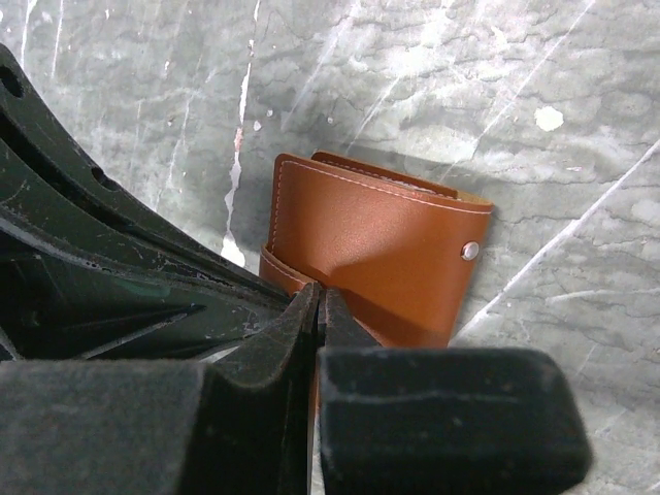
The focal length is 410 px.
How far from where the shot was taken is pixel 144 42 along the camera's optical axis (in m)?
0.193

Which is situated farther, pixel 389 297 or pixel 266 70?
pixel 266 70

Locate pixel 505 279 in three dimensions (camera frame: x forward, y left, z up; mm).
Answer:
(140, -58, -12)

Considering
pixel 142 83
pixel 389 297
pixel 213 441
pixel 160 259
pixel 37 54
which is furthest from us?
pixel 37 54

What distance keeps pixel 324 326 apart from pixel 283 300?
5.5 cm

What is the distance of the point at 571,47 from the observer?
11.6cm

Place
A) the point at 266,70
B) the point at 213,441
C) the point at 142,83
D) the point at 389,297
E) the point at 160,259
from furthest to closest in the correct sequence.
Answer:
the point at 142,83, the point at 266,70, the point at 389,297, the point at 160,259, the point at 213,441

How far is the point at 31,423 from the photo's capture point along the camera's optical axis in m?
0.031

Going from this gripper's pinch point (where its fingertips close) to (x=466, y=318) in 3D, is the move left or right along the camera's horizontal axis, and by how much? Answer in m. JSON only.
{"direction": "right", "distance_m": 0.051}

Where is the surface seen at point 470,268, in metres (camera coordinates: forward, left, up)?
(0.137, -0.045, -0.008)

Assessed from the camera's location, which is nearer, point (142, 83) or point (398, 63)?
point (398, 63)

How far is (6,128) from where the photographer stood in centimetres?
9.8

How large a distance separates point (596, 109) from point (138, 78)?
0.198 meters

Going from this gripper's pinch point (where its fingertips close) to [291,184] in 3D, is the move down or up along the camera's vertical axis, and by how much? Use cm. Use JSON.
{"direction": "up", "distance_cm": 4.0}

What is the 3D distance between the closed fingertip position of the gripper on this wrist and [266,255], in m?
0.033

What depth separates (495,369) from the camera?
0.033 metres

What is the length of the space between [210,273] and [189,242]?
0.013 meters

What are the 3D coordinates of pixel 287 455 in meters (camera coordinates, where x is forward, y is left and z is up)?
(0.063, 0.008, -0.033)

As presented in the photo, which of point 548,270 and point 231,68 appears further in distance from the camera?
point 231,68

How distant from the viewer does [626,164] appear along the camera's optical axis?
4.57 inches

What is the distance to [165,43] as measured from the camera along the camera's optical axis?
7.35 inches

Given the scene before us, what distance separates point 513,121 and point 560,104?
14mm

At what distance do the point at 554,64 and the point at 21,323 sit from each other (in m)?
0.168

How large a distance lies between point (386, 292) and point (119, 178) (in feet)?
0.562

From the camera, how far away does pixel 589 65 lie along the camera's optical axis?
11.5cm

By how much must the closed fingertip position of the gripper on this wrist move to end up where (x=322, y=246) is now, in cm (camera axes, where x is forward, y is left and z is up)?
(0.1, 0.3, 1.6)

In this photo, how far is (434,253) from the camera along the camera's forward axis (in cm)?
13.1
